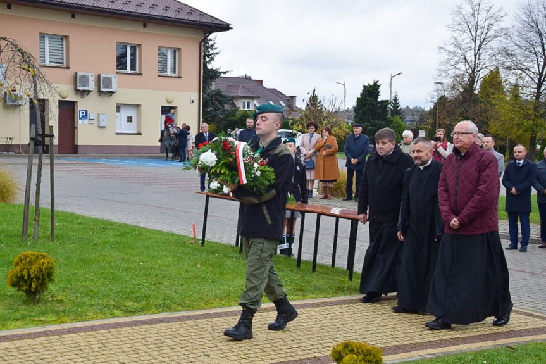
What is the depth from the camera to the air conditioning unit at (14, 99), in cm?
1034.4
